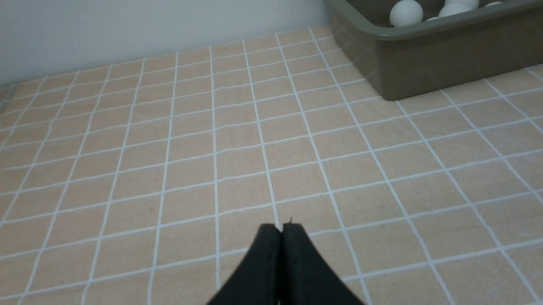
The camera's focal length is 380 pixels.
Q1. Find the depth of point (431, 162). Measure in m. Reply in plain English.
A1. From the viewpoint of this photo, point (431, 162) is 0.325 metres away.

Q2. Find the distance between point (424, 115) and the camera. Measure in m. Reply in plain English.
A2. Point (424, 115) lies at roughly 0.372 metres from the camera.

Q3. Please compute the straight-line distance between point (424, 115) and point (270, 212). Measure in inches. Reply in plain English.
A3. In the real scene, point (424, 115) and point (270, 212) are separated by 7.2 inches, point to point.

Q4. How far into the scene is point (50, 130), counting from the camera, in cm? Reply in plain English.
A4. The z-distance from the camera to point (50, 130) is 44.4 centimetres.

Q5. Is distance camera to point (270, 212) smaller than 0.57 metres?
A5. yes

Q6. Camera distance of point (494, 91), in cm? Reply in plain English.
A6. Measured from the camera, point (494, 91) is 38.5 centimetres away.

